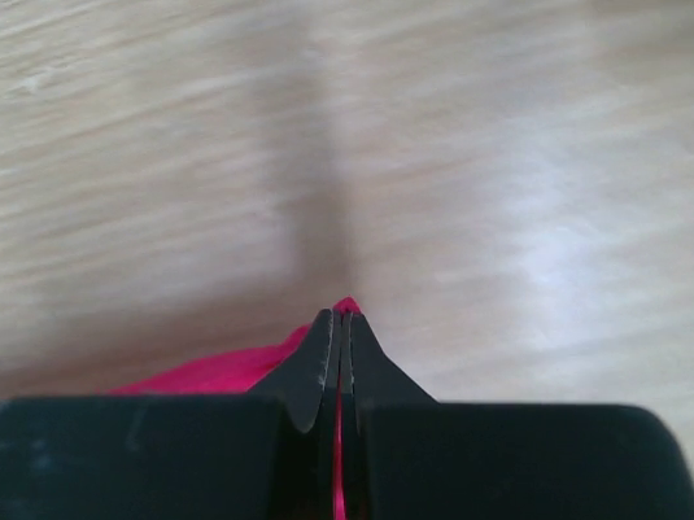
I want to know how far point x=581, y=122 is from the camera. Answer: 17.1 centimetres
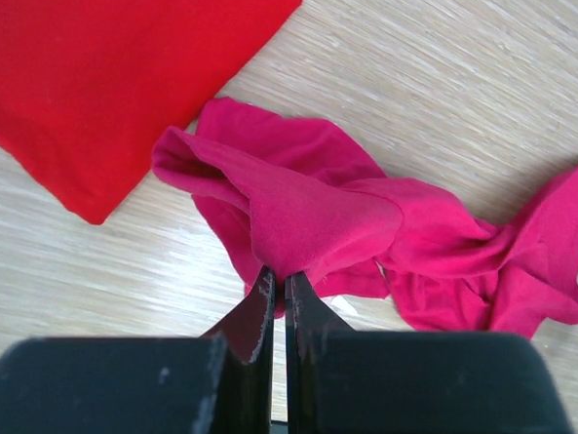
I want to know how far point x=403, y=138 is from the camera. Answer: 38.6 centimetres
